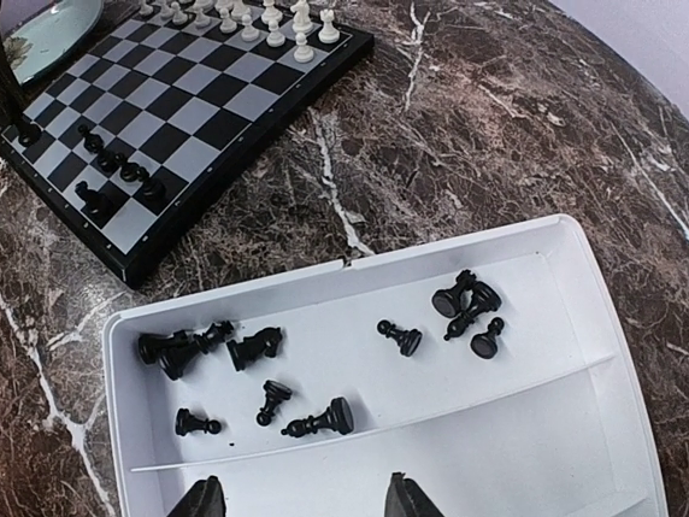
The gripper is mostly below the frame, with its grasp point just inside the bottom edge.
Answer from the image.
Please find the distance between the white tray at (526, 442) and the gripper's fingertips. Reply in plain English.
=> Something like 15.9 cm.
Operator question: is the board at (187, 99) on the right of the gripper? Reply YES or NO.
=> NO
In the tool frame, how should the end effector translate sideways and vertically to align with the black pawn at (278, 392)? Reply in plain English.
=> Move 1.4 cm to the left and 5.1 cm down.
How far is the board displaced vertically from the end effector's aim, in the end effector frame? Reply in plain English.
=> Shift 9.6 cm up to line up.
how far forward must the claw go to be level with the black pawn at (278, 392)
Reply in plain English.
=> 10.5 cm along the approach axis.
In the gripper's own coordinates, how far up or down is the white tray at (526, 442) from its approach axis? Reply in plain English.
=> You'd move 7.1 cm down.
